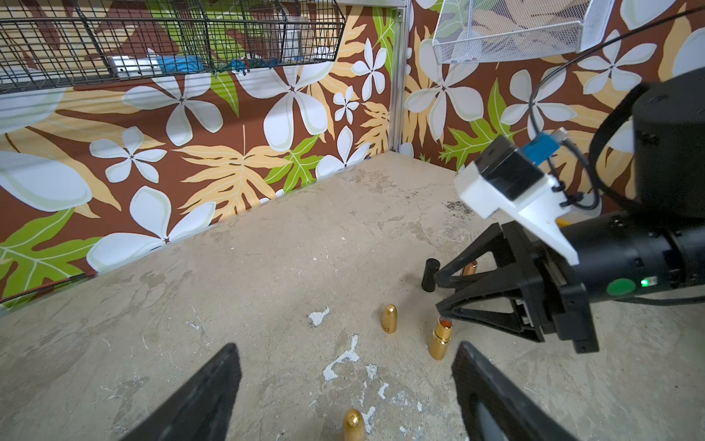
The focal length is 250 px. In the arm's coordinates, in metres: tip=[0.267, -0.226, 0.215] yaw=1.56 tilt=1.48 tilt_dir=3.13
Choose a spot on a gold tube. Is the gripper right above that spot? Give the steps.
Gold tube: at (390, 309)
Where the gripper would land: below the picture
Offset right in the picture ≈ 0.045 m
Offset up in the picture ≈ 0.152 m
Picture right, in the arm's axes = (cos(yaw), sin(yaw)) = (cos(1.56), sin(1.56)) = (0.011, 1.000)
Picture up, in the arm's axes = (-sin(yaw), cos(yaw)) = (-1.000, 0.011)
Move = offset right × picture right + offset up × picture up = 0.045 × (0.011, 1.000) + 0.152 × (-1.000, 0.011) = (-0.152, 0.047) m
New position = tip + move = (0.267, -0.226) + (-0.152, 0.047) = (0.115, -0.179) m
Distance to move = √((-0.152)² + 0.047²) = 0.159 m
Lined up (within 0.02 m)? 0.159 ≥ 0.02, so no
